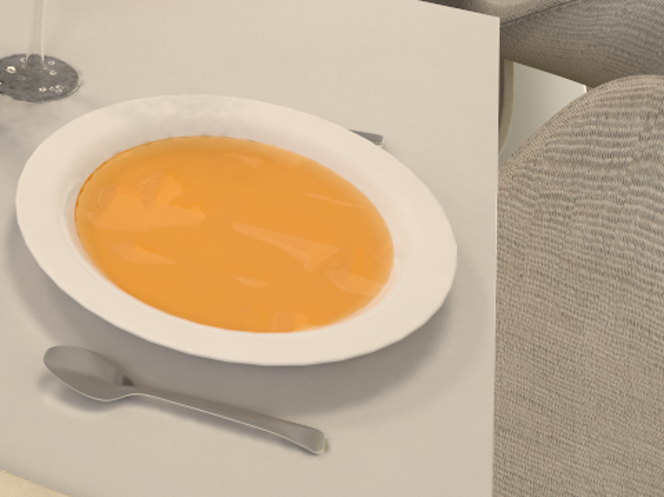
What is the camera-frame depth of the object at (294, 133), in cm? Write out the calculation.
Edge pixels: (17, 182), (453, 279)
Real size parallel to the image plane ≈ 32.8 cm
Size in the image = sqrt((453 - 17)^2 + (279 - 182)^2) = 447 px
Focal length ≈ 1220 px
Distance from the camera = focal length * real size / size in the image = 1220 * 32.8 / 447 = 89.5 cm
